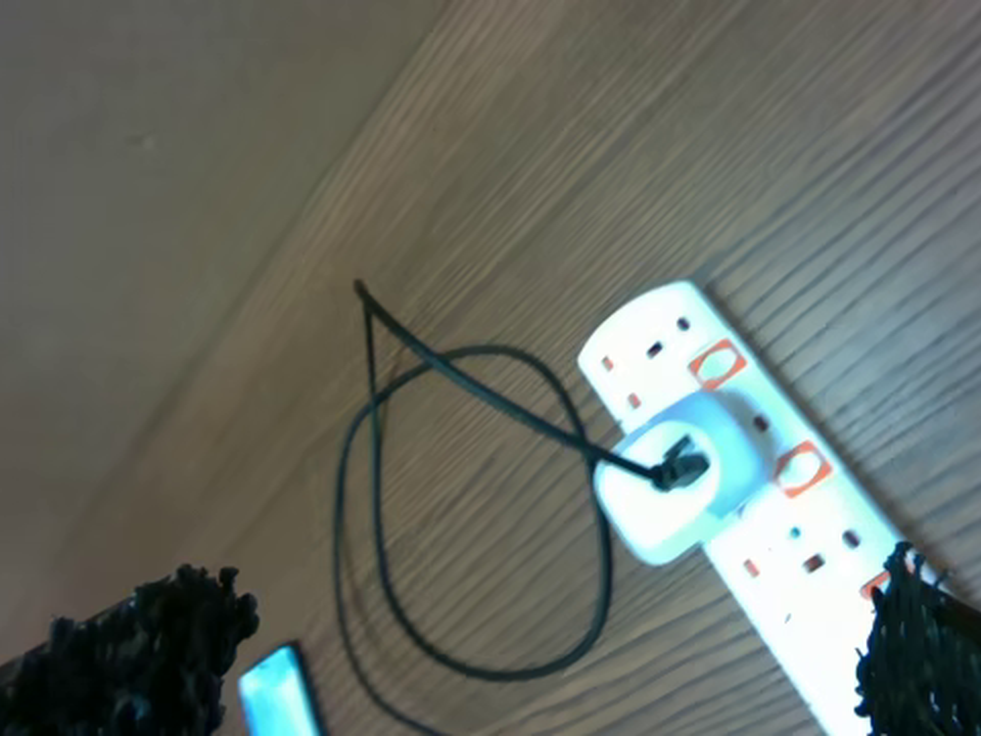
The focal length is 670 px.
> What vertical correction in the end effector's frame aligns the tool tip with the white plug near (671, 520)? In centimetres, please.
8.7 cm down.
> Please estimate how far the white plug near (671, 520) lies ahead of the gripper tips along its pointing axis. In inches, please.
5.3 in.
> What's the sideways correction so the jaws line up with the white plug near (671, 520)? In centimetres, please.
4.2 cm right.
